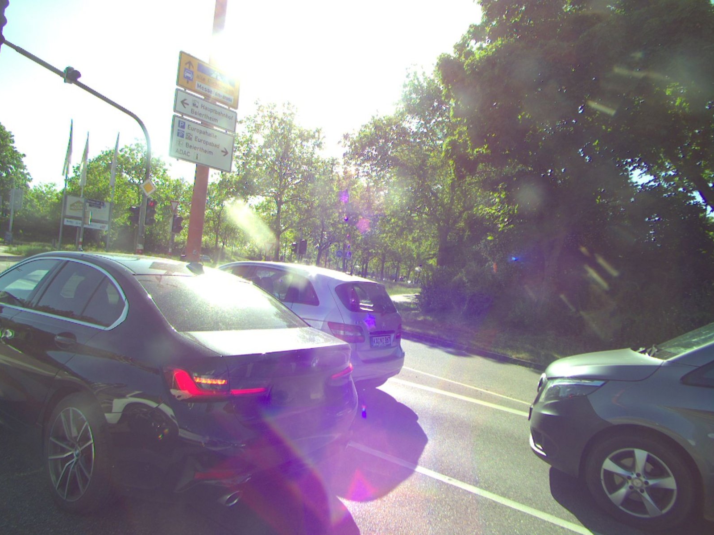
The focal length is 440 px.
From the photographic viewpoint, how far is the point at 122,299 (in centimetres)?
270

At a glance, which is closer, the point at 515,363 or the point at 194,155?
the point at 515,363

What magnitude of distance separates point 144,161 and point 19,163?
3076 cm

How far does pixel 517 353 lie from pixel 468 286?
4632 millimetres

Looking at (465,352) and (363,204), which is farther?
(363,204)

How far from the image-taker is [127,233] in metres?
74.9

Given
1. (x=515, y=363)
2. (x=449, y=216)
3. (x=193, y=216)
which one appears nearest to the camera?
(x=515, y=363)

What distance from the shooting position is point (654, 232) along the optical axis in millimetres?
15408

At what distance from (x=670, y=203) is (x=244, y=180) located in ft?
95.7

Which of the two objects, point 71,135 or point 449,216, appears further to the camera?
point 71,135

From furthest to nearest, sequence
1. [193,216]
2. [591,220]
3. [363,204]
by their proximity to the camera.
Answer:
[193,216] → [363,204] → [591,220]

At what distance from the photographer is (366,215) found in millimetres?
30013

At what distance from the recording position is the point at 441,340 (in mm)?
12791

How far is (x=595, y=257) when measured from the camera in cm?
1679

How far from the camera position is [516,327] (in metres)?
14.2

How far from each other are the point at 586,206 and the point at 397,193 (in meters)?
23.3

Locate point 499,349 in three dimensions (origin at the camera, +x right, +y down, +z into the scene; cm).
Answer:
(380, 213, 1179)

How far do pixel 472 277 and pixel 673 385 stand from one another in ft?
45.3

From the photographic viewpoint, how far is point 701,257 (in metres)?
13.7

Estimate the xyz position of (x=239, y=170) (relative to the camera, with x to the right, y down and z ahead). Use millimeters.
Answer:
(-9080, -7187, 33999)

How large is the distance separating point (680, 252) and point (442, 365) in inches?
397

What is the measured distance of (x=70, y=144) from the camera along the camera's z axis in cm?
3292

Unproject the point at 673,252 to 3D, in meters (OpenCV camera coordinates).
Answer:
(10.97, -0.48, 15.49)
